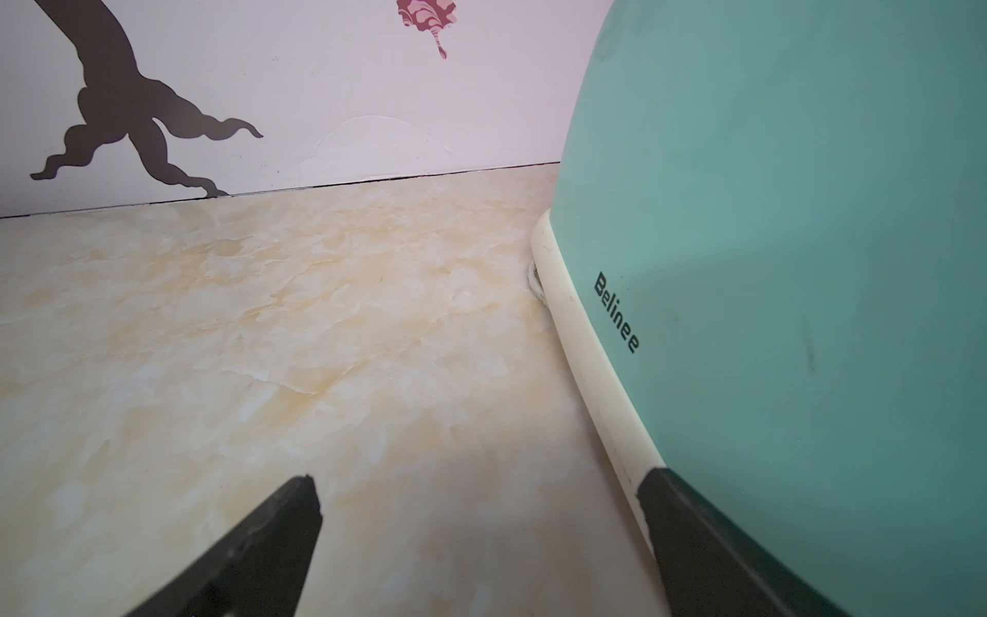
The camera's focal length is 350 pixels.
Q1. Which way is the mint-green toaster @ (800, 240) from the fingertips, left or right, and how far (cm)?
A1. right by 8.1

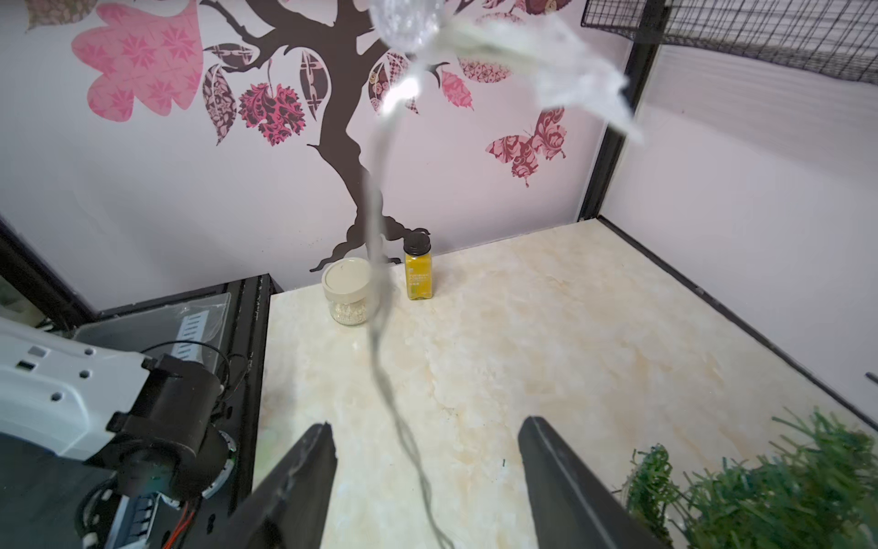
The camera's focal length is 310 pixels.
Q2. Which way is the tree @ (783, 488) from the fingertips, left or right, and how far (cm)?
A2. right by 17.6

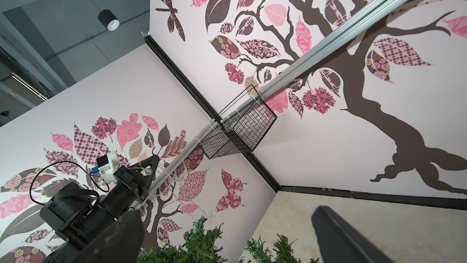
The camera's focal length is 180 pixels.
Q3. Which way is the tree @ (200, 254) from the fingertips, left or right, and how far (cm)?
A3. left by 3.2

